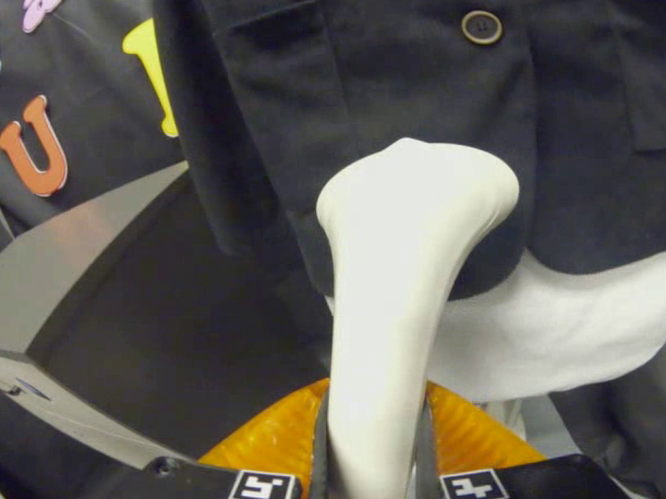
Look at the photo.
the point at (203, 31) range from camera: 219 mm
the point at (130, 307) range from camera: 258 mm
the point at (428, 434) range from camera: 94 mm
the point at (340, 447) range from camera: 101 mm
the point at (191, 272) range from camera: 353 mm
